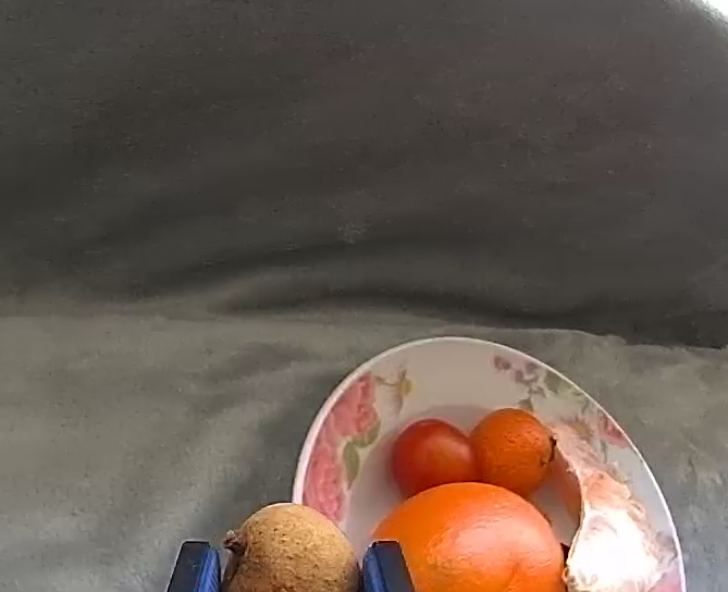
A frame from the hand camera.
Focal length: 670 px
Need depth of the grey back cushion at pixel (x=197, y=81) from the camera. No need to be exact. about 212 millimeters
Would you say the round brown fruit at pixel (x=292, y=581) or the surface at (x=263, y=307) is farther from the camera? the surface at (x=263, y=307)
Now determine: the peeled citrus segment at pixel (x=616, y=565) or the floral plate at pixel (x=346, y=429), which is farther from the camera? the floral plate
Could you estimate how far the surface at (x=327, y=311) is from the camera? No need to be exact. about 310 millimeters
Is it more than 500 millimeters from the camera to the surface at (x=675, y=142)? no
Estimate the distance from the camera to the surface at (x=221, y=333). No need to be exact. about 262 millimeters
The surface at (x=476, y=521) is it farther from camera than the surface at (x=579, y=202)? no
